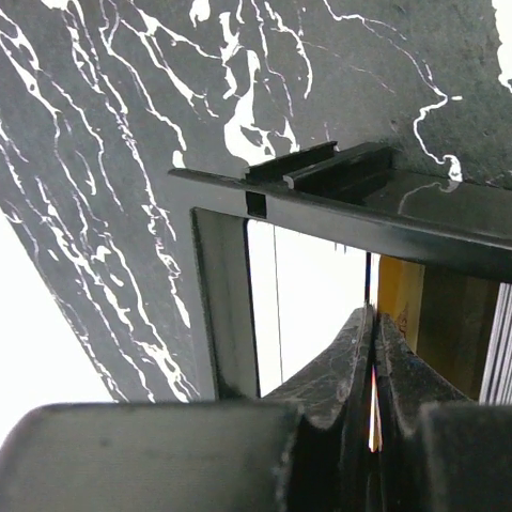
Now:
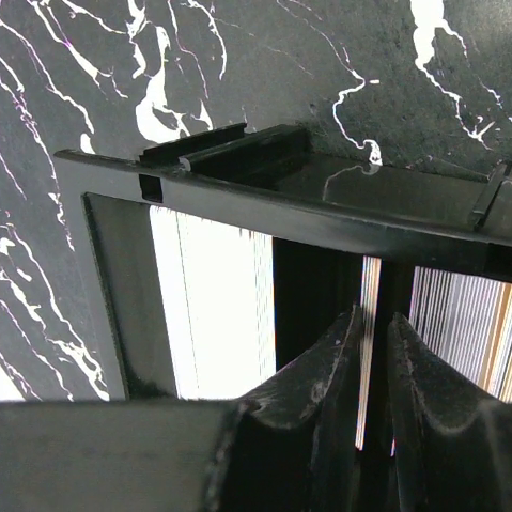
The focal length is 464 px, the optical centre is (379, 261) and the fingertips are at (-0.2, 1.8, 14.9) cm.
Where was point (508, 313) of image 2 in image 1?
out of view
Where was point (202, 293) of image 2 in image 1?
[287, 300]
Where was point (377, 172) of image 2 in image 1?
[457, 188]
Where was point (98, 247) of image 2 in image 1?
[201, 258]
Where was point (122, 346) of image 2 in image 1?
[215, 352]
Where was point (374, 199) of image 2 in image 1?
[463, 216]
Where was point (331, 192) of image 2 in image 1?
[410, 208]
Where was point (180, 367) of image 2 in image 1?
[264, 371]
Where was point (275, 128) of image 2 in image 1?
[362, 146]
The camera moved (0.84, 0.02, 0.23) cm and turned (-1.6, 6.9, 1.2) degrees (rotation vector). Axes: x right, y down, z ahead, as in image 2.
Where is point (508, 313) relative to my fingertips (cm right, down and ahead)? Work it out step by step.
In image 1: out of view, so can't triangulate
Estimated depth ≈ 13.6 cm
Right of the camera = (x - centre x) * depth / focal length = (508 - 379) * 13.6 / 464 = 3.8 cm
Down from the camera = (y - centre y) * depth / focal length = (313 - 261) * 13.6 / 464 = 1.5 cm
Offset = (right, down, depth) - fingertips = (3.8, 1.5, 13.6) - (-0.2, 1.8, 14.9) = (4.0, -0.3, -1.3) cm
Between the fingers? maybe
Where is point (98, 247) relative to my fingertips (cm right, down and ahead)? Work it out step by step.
In image 1: (201, 258)
Lens distortion: small
Without the rotation = (201, 258) rotated by (1.6, -6.9, -1.2) degrees = (133, 249)
Disparity in x = 133 - 98 = 35 px
Pixels from centre = 133 - 379 = -246 px
Depth = (focal length * move right - pixels from centre * move ahead) / disparity = (464 * 0.84 - (-246) * 0.23) / 35 = (389.76 - (-56.58)) / 35 = 446.34 / 35 = 12.8 cm
Right of the camera = (x - centre x) * depth / focal length = (98 - 379) * 12.8 / 464 = -7.8 cm
Down from the camera = (y - centre y) * depth / focal length = (247 - 261) * 12.8 / 464 = -0.4 cm
Offset = (right, down, depth) - fingertips = (-7.8, -0.4, 12.8) - (-0.2, 1.8, 14.9) = (-7.6, -2.2, -2.1) cm
Between the fingers? no
